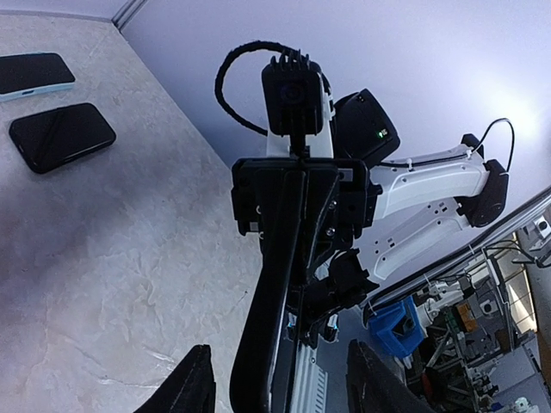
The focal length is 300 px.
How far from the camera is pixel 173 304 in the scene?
1.081 ft

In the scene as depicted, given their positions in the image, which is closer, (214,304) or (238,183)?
(238,183)

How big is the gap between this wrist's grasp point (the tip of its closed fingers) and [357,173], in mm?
160

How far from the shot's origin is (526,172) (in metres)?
0.582

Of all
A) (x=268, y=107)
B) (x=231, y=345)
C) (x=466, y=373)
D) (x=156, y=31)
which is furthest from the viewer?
(x=466, y=373)

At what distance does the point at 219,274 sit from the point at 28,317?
27.8cm

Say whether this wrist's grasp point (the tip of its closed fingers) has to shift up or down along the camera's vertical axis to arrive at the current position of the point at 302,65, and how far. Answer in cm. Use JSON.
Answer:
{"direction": "up", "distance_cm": 13.2}

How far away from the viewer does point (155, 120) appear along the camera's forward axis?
505mm

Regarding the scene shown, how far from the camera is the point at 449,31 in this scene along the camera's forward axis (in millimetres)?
495

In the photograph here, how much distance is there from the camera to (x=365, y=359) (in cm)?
7.8

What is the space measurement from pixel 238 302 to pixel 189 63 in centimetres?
53.8

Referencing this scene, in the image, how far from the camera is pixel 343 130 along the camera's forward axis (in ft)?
0.913

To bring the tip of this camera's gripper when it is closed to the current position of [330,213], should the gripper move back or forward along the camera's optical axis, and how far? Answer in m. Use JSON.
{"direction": "forward", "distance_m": 0.112}

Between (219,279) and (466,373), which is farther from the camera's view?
(466,373)

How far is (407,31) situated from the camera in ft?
1.704

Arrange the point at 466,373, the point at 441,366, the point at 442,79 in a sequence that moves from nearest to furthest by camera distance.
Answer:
the point at 442,79, the point at 466,373, the point at 441,366

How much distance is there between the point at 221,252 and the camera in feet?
1.524

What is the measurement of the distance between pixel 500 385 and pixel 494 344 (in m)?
0.514

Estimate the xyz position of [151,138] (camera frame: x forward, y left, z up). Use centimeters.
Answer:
(46.6, 20.7, 11.4)

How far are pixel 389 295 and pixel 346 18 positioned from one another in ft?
2.308

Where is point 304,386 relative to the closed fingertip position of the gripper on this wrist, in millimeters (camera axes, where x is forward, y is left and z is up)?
(328, -43, -233)

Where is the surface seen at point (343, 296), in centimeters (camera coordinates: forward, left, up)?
(52.2, -12.0, -16.0)

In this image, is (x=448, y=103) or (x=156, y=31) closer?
(x=448, y=103)

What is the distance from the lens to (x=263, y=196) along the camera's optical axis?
0.193 metres

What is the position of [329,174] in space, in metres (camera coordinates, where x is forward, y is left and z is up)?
(0.201, -0.035, 0.022)

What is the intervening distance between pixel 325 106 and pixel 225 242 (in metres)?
0.335

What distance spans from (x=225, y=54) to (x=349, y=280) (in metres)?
0.537
